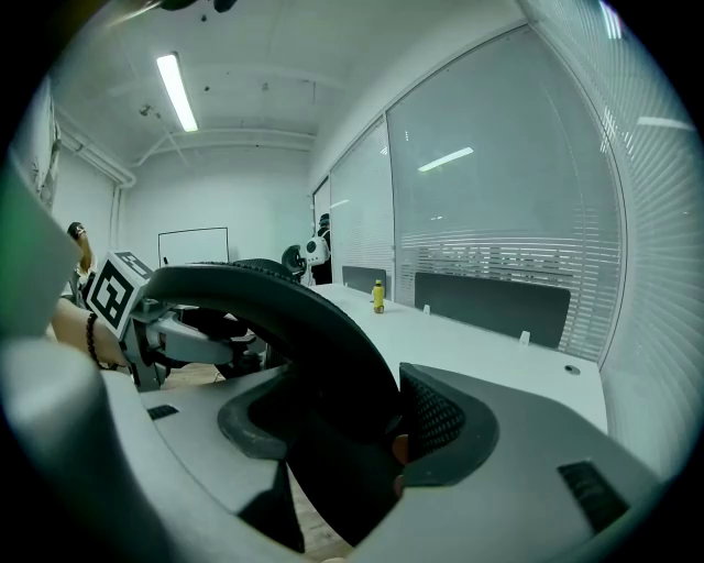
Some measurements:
how far away is point [342, 179] from the camera in this shot
Give it in metres. Tell me briefly.
The camera is 1.83 meters from point [342, 179].
how far away is point [340, 255] from the camera in this shot
Give it in metres. Tell me briefly.
The camera is 2.07 meters from point [340, 255].
how far away is point [405, 230] from the camera in this shot
Give it in metres. Tell me briefly.
The camera is 1.11 meters from point [405, 230].
how far away is point [358, 132] from the camera in this shot
Give it in metres. Tell me briefly.
The camera is 1.44 meters from point [358, 132].
how far away is point [319, 190] from the camera in this shot
Give it in metres. Tell me briefly.
The camera is 2.64 meters from point [319, 190].
how far away is point [216, 189] from the camera in this shot
Give it in metres. Tell me briefly.
The camera is 2.31 meters from point [216, 189].
Need depth of point [366, 201] from the camera. Give it in metres. Tell me briefly.
Depth: 1.46 meters.
